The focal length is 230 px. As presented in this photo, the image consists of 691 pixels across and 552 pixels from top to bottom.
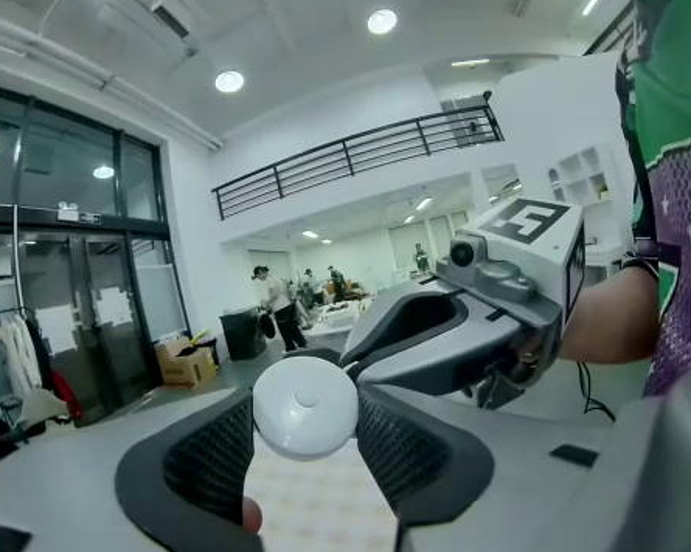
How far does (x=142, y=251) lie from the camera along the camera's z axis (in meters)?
3.10

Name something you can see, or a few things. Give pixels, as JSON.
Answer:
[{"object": "round white tape measure", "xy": [305, 408]}]

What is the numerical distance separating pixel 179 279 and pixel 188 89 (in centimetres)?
415.9

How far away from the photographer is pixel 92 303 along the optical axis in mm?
2048

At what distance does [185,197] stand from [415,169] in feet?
15.64

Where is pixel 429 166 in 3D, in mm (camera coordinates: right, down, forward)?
(1772, -2229, 4581)

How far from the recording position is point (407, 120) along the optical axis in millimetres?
4564

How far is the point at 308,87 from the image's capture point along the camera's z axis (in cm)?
466.3

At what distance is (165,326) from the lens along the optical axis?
330.3 cm

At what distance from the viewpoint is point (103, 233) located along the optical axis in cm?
234.3

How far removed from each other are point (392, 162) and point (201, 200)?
13.832ft

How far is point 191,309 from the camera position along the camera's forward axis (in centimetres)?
375.1

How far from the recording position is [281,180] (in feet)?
15.92

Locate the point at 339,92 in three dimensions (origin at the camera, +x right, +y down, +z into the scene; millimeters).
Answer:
(1, -4267, 4670)

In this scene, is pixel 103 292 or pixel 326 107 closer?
pixel 103 292

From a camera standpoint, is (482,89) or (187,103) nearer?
(187,103)

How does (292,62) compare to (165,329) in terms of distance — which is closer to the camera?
(165,329)

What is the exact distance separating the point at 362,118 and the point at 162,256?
5.05 meters
